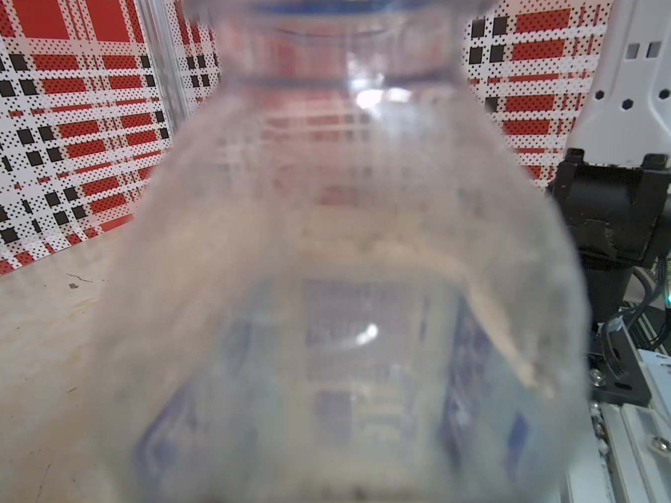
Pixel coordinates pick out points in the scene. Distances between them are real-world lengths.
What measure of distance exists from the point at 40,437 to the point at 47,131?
0.539m

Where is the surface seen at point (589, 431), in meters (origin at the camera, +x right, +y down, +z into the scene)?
(0.176, 0.117, 0.224)

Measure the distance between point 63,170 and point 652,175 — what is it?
2.671 ft

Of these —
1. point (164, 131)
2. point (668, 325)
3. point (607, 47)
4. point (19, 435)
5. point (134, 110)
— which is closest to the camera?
point (607, 47)

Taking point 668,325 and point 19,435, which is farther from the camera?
point 668,325

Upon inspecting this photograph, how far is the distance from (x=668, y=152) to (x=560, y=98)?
360 mm

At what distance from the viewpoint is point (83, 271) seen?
20.03 inches

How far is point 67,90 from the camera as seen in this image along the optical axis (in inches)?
24.21

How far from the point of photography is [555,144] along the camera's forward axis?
1.753ft

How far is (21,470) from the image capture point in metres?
0.238

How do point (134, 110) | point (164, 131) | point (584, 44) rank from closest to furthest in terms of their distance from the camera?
point (584, 44)
point (134, 110)
point (164, 131)

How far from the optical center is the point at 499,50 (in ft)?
1.695

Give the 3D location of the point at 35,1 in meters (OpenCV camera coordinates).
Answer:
(-0.474, -0.370, 0.558)

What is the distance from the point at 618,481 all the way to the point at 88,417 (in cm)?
38.2

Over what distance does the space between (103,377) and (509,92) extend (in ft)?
2.084

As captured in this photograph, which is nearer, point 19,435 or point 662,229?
point 662,229

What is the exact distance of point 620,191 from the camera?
229 mm

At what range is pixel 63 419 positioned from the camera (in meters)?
0.274

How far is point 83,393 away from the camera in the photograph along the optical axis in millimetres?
299

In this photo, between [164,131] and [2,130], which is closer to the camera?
[2,130]

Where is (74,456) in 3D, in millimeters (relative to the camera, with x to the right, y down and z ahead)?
(-189, 140, 244)

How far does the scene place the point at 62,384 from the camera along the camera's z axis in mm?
309
